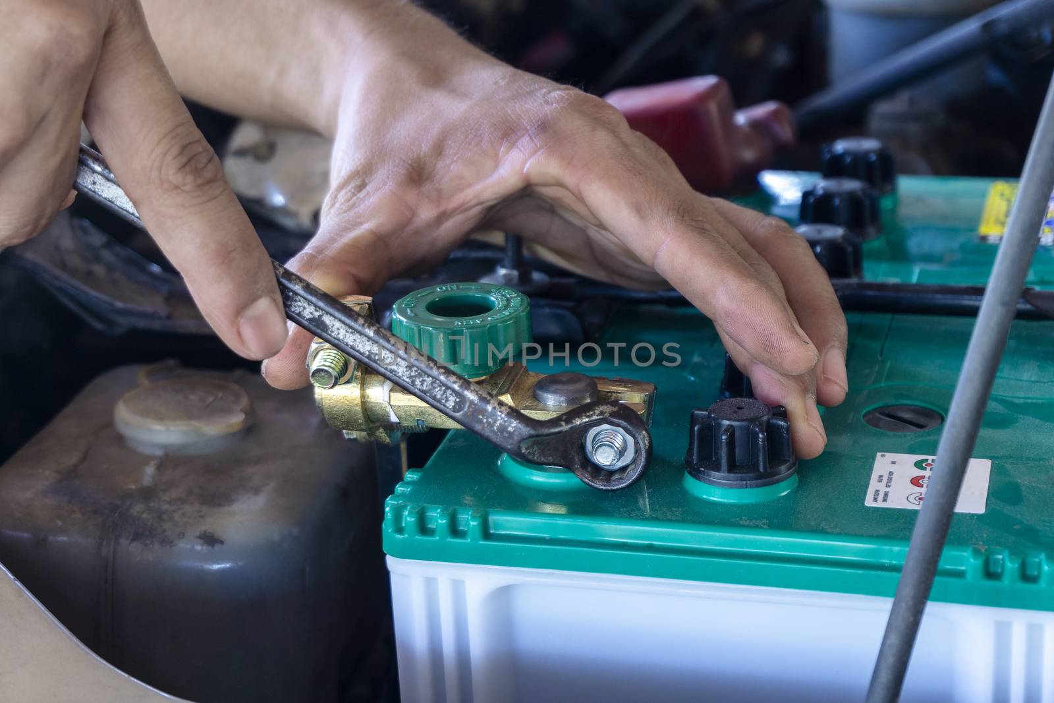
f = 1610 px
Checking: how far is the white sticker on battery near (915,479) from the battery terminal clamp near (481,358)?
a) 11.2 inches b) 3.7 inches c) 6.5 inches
b
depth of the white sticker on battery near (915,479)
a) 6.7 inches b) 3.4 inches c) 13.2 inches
c
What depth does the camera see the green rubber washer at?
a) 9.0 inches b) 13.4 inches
b
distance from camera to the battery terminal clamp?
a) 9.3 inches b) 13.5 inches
b
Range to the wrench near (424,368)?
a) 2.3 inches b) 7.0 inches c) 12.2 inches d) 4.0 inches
c
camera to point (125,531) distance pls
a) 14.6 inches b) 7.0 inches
a
